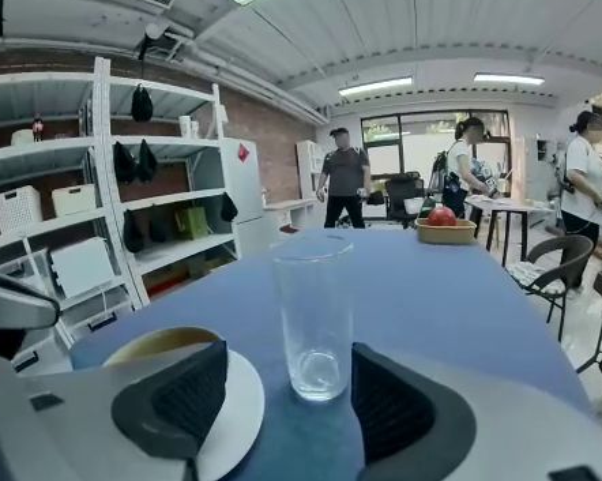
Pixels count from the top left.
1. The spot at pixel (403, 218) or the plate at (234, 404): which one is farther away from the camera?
The spot at pixel (403, 218)
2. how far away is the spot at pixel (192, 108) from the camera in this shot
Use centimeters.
159.9cm
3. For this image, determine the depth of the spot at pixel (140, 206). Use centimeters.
109.0cm
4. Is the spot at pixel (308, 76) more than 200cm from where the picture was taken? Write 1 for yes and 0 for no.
1
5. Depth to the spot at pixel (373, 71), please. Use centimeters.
288.8cm
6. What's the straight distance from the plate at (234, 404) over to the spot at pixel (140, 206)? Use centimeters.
139.8cm
